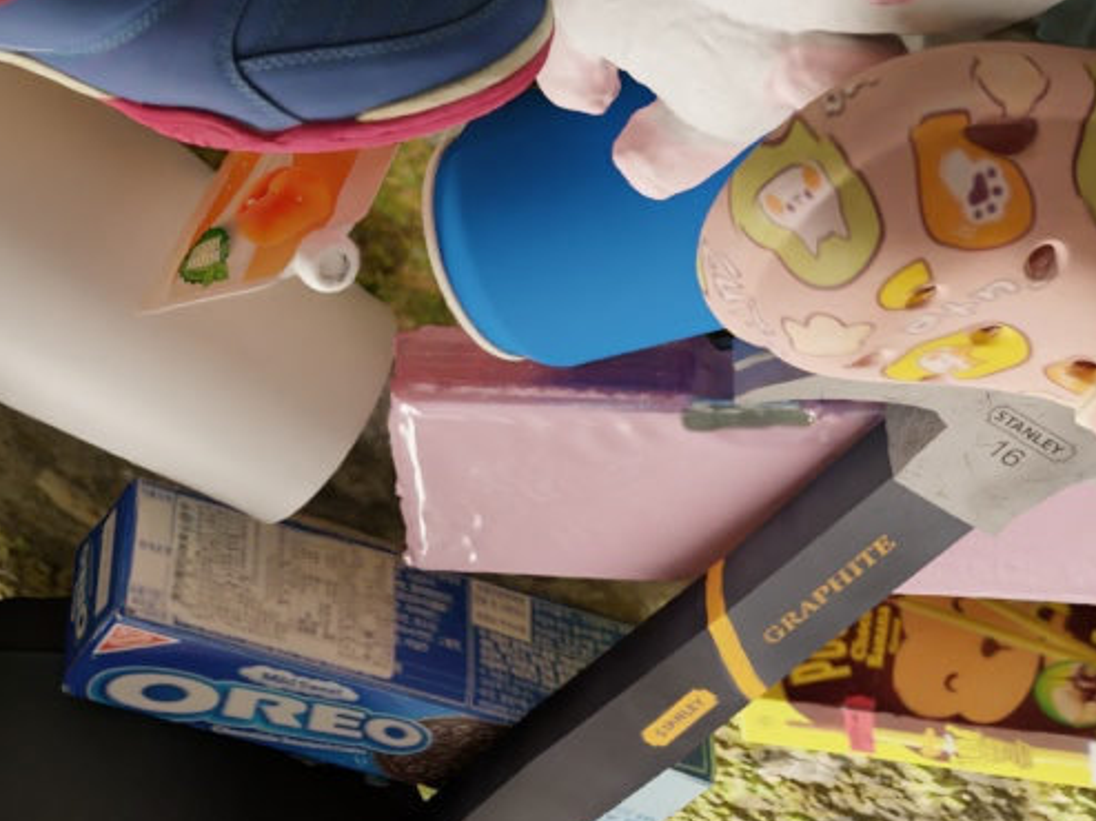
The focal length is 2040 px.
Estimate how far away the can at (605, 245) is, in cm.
55.0
